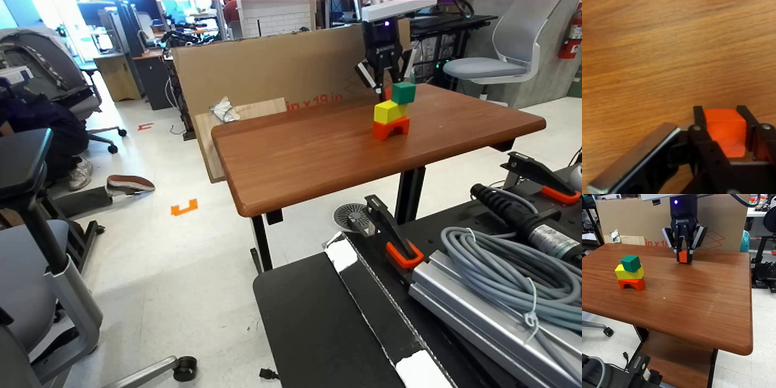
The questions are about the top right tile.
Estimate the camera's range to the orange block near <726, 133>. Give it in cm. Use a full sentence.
The orange block near <726, 133> lies at roughly 13.9 centimeters from the camera.
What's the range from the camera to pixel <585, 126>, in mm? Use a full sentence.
In this image, the depth of pixel <585, 126> is roughly 206 millimeters.
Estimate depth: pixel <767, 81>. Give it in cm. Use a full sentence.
From the viewpoint of this photo, pixel <767, 81> is 17.2 centimeters away.
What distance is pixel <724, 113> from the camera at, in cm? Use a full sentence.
Pixel <724, 113> appears at a camera distance of 15.4 centimeters.
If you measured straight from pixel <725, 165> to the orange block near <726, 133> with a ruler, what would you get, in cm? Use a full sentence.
Taking depth into account, pixel <725, 165> and the orange block near <726, 133> are 5.9 centimeters apart.
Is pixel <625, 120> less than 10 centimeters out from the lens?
nope
